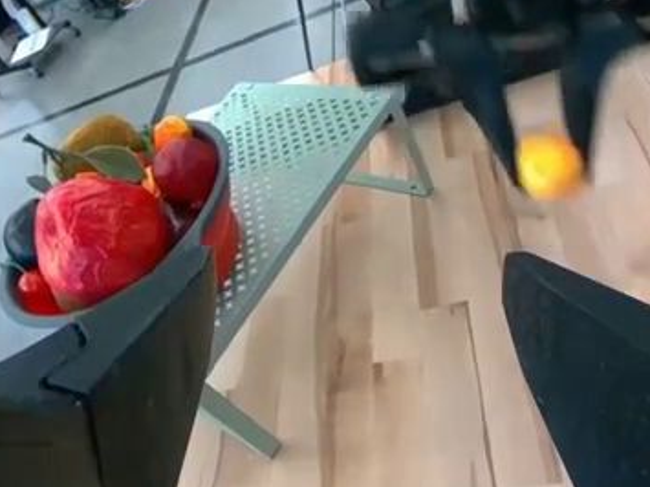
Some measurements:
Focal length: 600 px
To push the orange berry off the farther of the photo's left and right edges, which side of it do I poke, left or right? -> right
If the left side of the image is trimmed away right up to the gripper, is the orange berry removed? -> no
